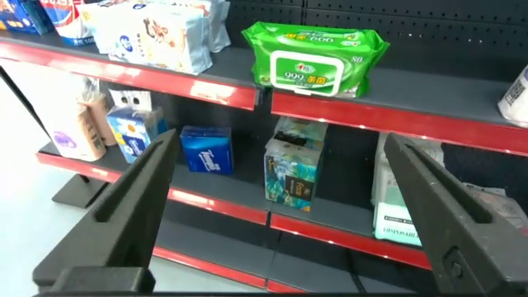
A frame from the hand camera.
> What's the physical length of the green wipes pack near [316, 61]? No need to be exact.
18 centimeters
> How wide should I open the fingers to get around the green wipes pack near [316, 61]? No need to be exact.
10 centimeters
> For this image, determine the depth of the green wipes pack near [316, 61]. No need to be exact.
42 centimeters
